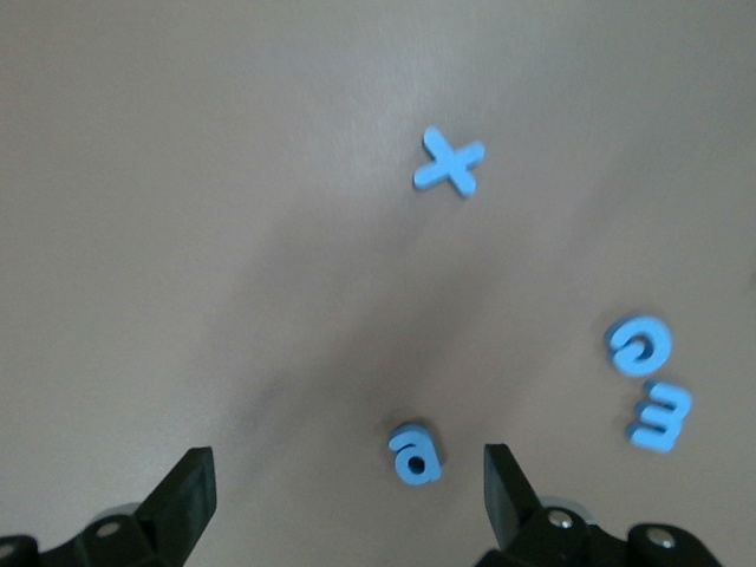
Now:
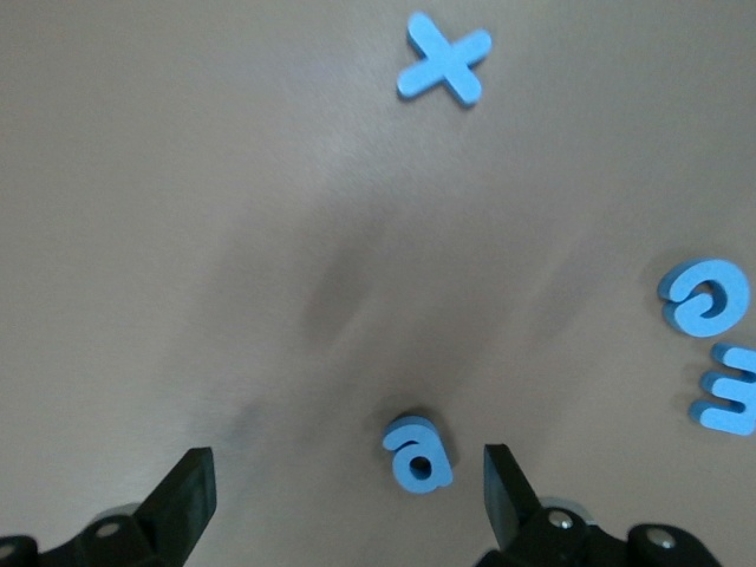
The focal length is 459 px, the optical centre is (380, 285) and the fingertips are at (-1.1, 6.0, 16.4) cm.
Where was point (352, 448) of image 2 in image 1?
[364, 447]
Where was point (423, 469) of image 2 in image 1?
[418, 466]
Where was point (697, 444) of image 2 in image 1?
[629, 457]
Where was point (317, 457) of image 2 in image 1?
[336, 452]
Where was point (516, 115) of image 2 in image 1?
[501, 204]
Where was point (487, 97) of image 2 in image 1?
[480, 190]
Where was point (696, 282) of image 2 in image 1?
[631, 334]
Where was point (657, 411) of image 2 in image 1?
[600, 430]
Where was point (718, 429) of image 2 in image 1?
[646, 446]
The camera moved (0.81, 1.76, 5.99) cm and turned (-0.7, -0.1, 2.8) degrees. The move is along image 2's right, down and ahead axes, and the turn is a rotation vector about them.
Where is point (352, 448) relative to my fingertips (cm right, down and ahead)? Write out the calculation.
In image 1: (364, 447)
Lens distortion: small
Corrected for the turn = (364, 447) rotated by (0.7, 0.1, -2.8) degrees = (373, 441)
Shift in x = 373 - 352 = 21 px
Pixels from centre = 373 - 380 = -7 px
Depth = (focal length * move right - pixels from centre * move ahead) / shift = (459 * 0.81 - (-7) * 5.99) / 21 = (371.79 - (-41.93)) / 21 = 413.72 / 21 = 19.7 cm
Right of the camera = (x - centre x) * depth / focal length = (352 - 380) * 19.7 / 459 = -1.2 cm
Down from the camera = (y - centre y) * depth / focal length = (448 - 285) * 19.7 / 459 = 7.0 cm
From the fingertips = (right, down, depth) - fingertips = (-1.2, 7.0, 19.7) - (-1.1, 6.0, 16.4) = (-0.1, 1.0, 3.3) cm
Between the fingers? no
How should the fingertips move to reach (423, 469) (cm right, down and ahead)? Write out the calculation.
In image 1: (418, 466)
Lens distortion: small, but there's too little parallax to triangulate reliably
Depth by eye: about 20.4 cm
Right of the camera = (x - centre x) * depth / focal length = (423 - 380) * 20.4 / 459 = 1.9 cm
Down from the camera = (y - centre y) * depth / focal length = (469 - 285) * 20.4 / 459 = 8.2 cm
From the fingertips = (right, down, depth) - fingertips = (1.9, 8.2, 20.4) - (-1.1, 6.0, 16.4) = (3.0, 2.2, 4.0) cm
Between the fingers? no
